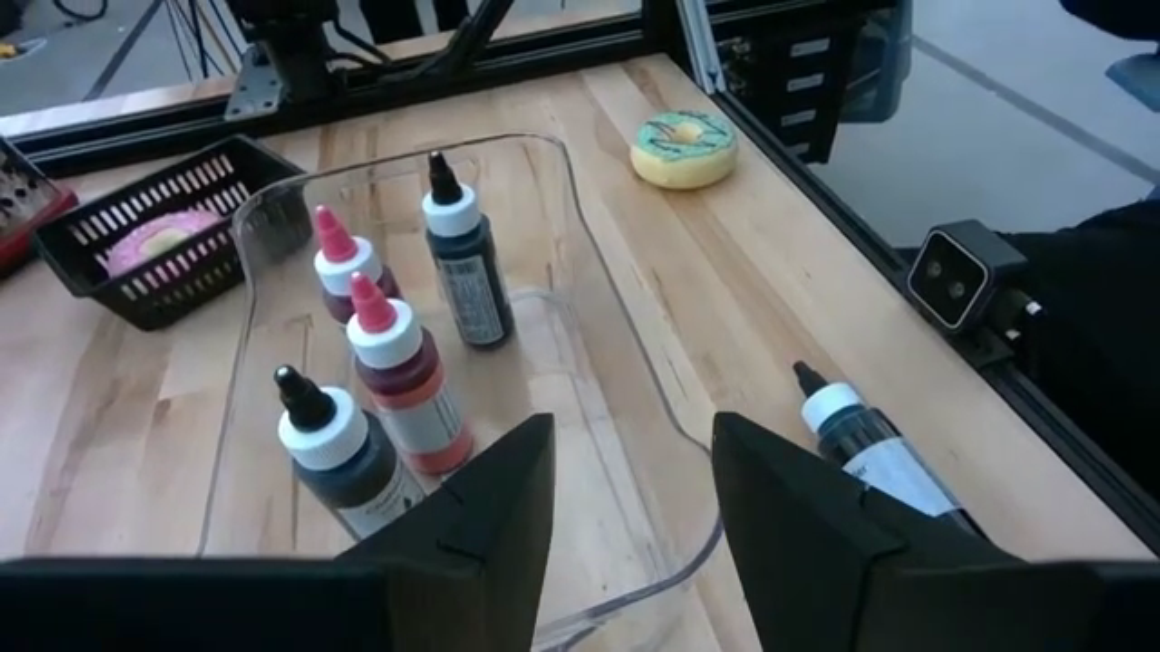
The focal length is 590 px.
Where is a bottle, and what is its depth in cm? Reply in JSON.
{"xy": [461, 241], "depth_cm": 29.8}
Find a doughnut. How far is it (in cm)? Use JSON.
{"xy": [164, 227], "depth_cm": 42.0}
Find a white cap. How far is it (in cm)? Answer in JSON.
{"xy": [323, 446], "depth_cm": 20.4}
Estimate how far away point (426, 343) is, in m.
0.252
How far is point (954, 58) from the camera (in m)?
2.268
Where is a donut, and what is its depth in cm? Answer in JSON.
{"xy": [686, 142], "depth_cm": 45.0}
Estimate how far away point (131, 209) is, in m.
0.427
